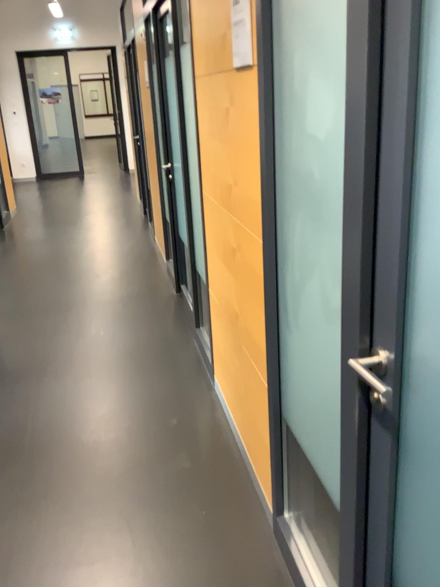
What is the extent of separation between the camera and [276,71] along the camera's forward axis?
1.39 meters

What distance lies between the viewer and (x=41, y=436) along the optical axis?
2634mm

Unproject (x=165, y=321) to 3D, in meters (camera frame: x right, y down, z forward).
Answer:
(-0.38, 0.19, 3.88)

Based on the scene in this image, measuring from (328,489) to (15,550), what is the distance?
1229mm

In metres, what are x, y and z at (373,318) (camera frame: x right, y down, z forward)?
(0.29, 0.05, 1.06)

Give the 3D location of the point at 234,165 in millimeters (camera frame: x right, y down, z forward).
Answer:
(49, -447, 1943)

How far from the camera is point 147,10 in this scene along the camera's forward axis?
415cm

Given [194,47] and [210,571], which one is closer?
[210,571]

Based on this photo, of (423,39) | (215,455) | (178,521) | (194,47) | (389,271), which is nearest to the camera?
(423,39)

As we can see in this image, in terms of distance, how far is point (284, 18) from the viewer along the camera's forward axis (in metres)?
1.29

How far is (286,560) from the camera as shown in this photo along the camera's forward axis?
184 centimetres

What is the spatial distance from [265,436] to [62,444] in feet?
3.42

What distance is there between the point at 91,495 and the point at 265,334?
1023 mm

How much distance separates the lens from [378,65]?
0.92 m

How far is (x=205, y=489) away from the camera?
224 cm

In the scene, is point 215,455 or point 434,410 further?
point 215,455

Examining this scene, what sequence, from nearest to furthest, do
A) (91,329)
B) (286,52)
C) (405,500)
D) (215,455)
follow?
(405,500) → (286,52) → (215,455) → (91,329)

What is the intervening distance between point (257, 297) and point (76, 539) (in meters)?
1.09

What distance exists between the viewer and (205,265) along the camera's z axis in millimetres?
2680

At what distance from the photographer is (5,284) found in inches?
186

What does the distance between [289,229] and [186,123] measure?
5.24ft

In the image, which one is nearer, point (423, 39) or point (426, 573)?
point (423, 39)

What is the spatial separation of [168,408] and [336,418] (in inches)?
64.2
